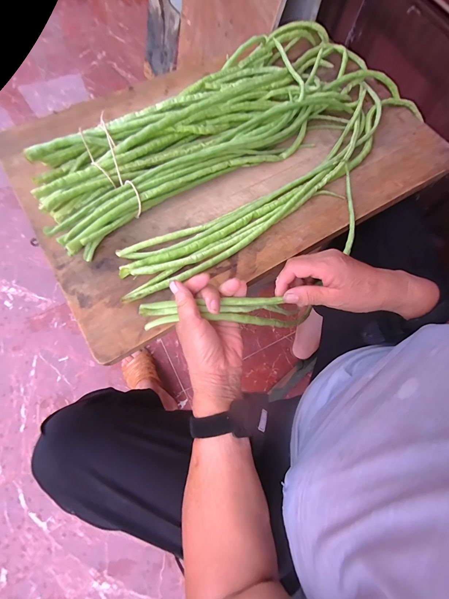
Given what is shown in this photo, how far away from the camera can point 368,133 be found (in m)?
0.46

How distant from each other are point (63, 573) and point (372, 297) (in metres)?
0.88

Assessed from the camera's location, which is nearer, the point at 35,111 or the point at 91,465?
the point at 91,465

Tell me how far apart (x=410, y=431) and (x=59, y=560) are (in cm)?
83.8

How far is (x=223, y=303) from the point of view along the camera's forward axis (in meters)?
0.32

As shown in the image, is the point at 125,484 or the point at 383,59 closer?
the point at 125,484

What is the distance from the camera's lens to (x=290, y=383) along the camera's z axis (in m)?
0.77

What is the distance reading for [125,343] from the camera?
0.34 meters

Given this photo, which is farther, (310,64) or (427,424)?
(310,64)

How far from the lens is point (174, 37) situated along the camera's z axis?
3.186 ft

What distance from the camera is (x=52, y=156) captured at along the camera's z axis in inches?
15.27

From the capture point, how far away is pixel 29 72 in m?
1.10

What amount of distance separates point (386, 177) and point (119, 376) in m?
0.78

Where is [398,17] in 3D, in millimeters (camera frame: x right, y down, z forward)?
(343, -554, 535)

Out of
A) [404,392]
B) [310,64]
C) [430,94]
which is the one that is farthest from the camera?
[430,94]

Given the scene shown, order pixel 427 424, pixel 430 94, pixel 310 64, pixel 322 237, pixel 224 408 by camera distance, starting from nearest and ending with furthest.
pixel 427 424 → pixel 224 408 → pixel 322 237 → pixel 310 64 → pixel 430 94

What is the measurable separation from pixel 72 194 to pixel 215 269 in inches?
8.55

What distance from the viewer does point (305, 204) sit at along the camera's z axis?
1.403 ft

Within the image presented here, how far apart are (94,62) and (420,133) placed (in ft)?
4.30

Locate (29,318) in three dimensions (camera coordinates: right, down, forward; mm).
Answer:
(-575, 55, 802)

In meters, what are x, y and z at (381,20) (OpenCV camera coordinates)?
(0.331, -0.587, 0.573)

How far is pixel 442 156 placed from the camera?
47.4 centimetres

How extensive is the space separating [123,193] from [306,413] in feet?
1.23
